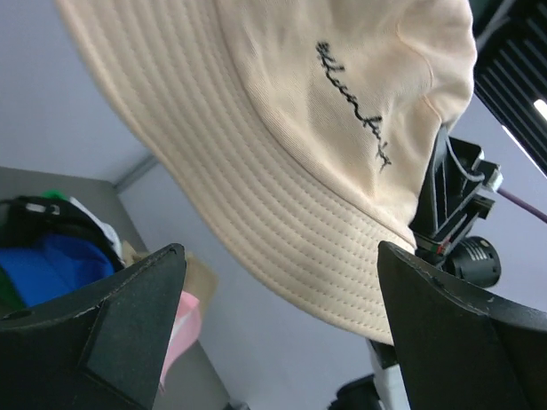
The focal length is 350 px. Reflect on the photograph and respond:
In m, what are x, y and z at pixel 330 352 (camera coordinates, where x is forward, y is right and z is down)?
(0.893, 0.148, 0.383)

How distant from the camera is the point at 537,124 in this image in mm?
2563

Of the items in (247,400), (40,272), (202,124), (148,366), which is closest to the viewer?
(148,366)

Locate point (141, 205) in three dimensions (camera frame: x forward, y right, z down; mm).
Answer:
(1053, -400, 1)

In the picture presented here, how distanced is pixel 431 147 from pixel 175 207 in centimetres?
90.0

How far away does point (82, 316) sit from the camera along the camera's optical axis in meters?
0.074

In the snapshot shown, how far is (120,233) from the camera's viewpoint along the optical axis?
36.66 inches

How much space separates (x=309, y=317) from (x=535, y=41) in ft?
8.104

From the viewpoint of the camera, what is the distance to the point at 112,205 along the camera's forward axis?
975 millimetres

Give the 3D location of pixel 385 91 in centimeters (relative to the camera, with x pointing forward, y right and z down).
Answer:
(18.9, 6.2, -6.2)

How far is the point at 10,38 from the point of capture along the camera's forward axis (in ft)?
1.704

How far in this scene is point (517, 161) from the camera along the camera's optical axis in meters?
0.806

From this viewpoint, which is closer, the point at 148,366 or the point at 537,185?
the point at 148,366

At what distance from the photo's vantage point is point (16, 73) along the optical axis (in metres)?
0.572

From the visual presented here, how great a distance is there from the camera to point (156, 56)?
134mm

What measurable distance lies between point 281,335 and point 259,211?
0.844 metres

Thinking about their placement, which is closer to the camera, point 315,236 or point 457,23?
point 315,236

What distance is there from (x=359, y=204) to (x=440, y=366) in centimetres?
9.7

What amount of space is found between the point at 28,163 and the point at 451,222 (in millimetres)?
855

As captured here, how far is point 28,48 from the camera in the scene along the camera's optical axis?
54.7 centimetres

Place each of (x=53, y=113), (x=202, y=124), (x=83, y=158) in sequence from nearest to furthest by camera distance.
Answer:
1. (x=202, y=124)
2. (x=53, y=113)
3. (x=83, y=158)

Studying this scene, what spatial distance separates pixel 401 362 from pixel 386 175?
118 millimetres
